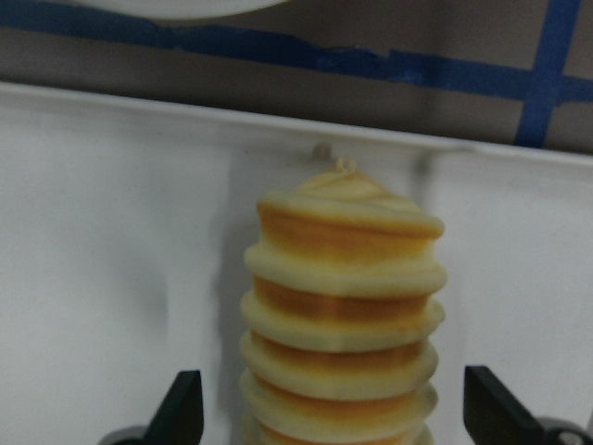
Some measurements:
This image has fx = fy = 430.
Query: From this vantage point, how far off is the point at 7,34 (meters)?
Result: About 0.150 meters.
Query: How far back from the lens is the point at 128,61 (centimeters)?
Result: About 14.9 centimeters from the camera.
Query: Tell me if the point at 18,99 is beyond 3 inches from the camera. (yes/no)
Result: Yes.
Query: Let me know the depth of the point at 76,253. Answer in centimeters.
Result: Estimated at 16.8 centimeters.
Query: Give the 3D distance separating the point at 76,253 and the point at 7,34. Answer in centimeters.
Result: They're about 8.2 centimeters apart.
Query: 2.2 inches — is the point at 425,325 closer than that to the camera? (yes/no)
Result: No.
